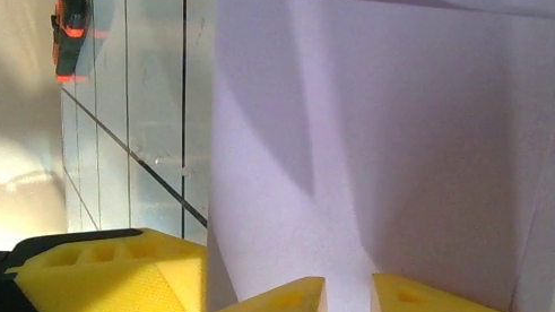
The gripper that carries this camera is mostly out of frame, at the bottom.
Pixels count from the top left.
Viewed through the wrist-mounted camera, the paper at column 399, row 133 is displaced vertically from the gripper's boresight by 2.9 centimetres up.
The gripper's remaining advance to be level with the paper at column 399, row 133 is 1.8 centimetres.
Centering the tool tip on the paper at column 399, row 133 calls for a sideways translation of 1.1 centimetres right.
